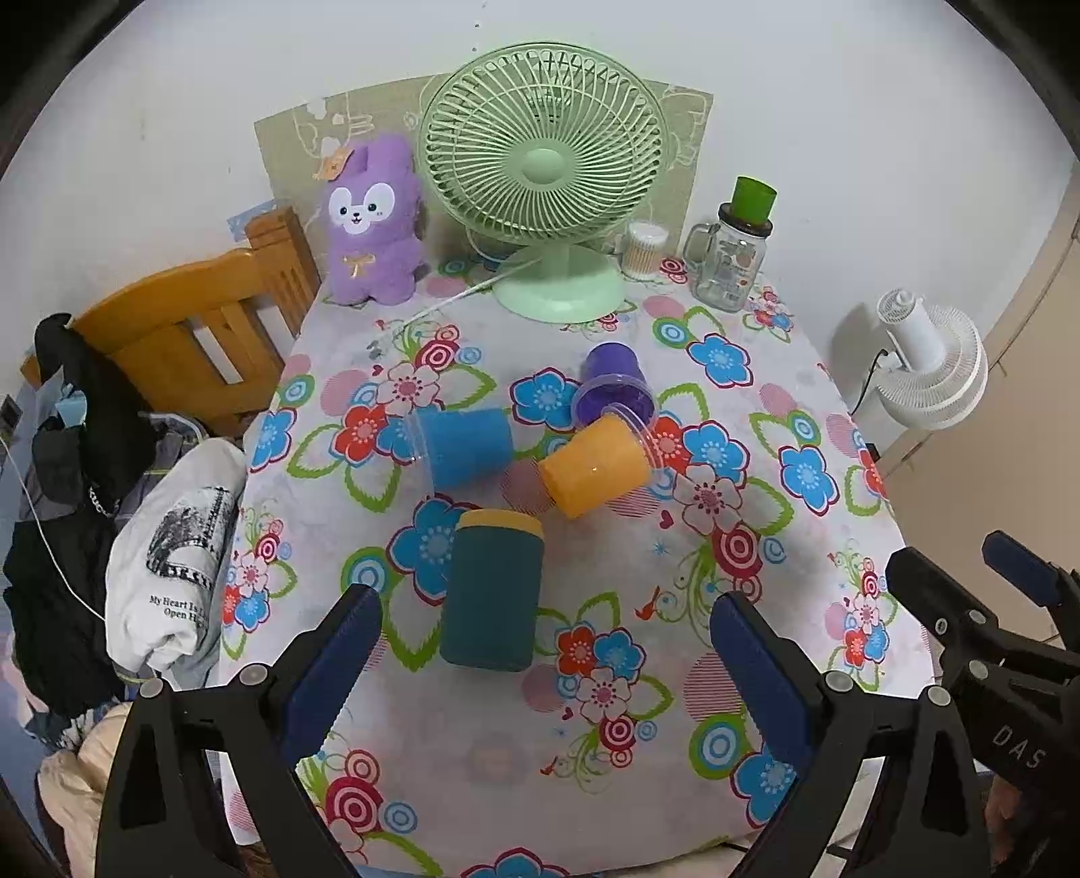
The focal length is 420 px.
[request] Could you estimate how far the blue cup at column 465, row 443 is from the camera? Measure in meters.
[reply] 0.324
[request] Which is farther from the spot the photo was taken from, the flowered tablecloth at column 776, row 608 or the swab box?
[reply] swab box
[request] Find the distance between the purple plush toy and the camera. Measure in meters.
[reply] 0.405
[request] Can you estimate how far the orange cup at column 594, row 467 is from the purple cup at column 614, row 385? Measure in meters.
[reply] 0.077
